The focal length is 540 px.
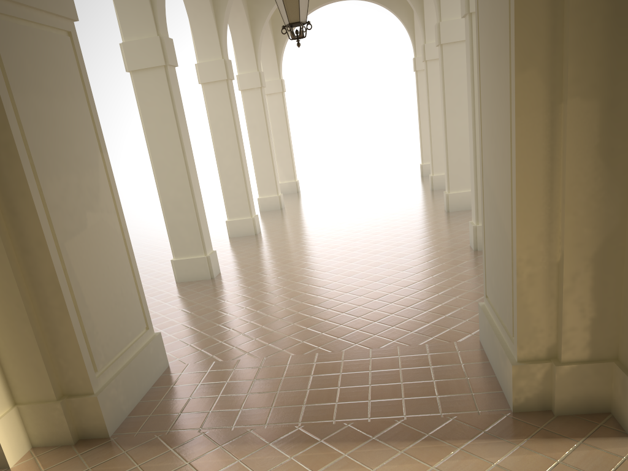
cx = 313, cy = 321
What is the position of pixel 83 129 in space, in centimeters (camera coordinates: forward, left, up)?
(498, 214, 178)

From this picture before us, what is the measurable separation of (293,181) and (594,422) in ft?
57.8

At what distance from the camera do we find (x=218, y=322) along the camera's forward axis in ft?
24.4

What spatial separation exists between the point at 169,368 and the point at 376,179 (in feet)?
54.1

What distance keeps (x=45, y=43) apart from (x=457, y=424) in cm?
465

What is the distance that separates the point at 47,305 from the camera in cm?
449

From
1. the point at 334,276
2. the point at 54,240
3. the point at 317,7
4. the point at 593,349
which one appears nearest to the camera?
the point at 593,349

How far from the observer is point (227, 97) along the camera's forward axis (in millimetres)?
12278

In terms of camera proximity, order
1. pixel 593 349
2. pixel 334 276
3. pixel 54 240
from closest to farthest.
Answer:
pixel 593 349 → pixel 54 240 → pixel 334 276

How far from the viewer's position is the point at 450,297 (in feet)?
23.2

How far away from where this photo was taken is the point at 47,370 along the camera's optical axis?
4.62 metres

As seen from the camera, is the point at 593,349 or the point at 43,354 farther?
the point at 43,354

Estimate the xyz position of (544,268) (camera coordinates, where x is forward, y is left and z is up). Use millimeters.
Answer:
(3937, -1688, 383)

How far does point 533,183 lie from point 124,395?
4016mm

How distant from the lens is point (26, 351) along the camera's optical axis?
4562mm

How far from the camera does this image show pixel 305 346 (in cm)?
622

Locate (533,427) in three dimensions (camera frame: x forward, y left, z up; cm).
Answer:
(410, -168, -81)

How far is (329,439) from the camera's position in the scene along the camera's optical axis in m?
4.33

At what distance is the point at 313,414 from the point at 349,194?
561 inches

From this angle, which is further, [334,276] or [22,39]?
[334,276]

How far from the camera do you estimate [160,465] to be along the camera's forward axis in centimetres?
431

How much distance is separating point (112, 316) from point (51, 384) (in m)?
0.87

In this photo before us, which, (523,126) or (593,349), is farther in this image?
(593,349)
